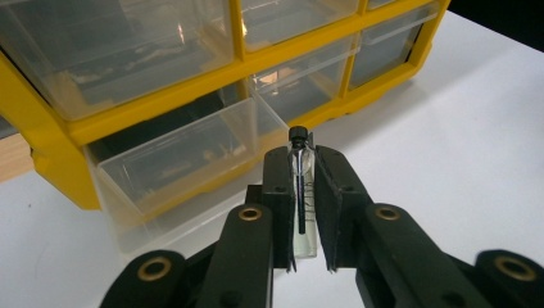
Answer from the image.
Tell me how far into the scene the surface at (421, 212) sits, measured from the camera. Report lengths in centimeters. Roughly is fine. It's roughly 26cm from the lens.
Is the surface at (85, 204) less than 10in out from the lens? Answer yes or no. Yes.
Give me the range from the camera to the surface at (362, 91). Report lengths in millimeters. Close to 327mm.
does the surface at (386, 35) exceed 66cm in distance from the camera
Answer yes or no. No.
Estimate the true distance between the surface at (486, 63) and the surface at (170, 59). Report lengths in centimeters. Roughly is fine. Somewhere around 44cm.
